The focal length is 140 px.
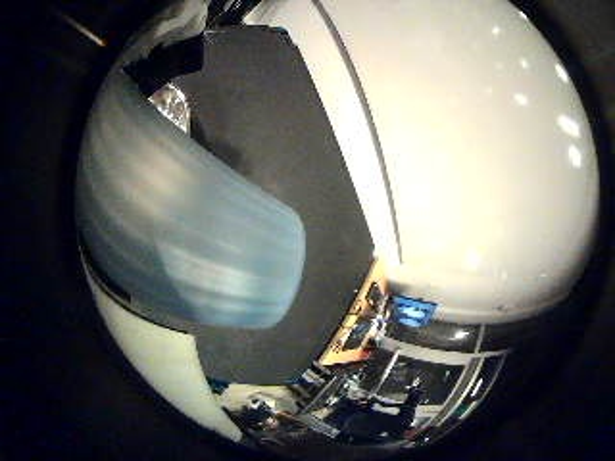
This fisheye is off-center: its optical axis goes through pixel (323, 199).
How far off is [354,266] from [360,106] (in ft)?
2.097

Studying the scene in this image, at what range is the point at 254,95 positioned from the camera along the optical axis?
28.5 cm

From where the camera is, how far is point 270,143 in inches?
12.96

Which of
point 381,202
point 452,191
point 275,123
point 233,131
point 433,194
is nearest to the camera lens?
point 233,131

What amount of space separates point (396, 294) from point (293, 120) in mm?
1654

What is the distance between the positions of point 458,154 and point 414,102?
21.6 centimetres

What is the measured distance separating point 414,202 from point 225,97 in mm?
705

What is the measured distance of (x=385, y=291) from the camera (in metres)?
1.058

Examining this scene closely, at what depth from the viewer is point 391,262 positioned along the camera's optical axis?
888 mm

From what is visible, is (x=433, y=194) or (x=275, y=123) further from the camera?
(x=433, y=194)

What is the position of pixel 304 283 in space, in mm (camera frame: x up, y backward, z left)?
(-261, -395, 95)

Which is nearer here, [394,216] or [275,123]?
[275,123]

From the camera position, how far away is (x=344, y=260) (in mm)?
555

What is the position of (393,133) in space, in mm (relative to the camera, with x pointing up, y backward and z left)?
(213, -443, -190)

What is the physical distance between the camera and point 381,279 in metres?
0.946

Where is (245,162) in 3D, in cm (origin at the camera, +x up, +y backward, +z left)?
(7.7, -28.3, 20.1)

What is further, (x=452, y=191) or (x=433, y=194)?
(x=433, y=194)

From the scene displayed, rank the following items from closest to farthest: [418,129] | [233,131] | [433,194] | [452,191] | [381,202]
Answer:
[233,131] → [418,129] → [452,191] → [433,194] → [381,202]

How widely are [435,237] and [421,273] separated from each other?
40.5 cm

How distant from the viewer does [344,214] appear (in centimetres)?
56.3

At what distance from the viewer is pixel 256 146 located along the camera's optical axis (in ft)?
0.992

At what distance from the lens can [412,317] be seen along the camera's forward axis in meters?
1.013

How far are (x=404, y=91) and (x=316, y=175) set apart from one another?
0.376 metres
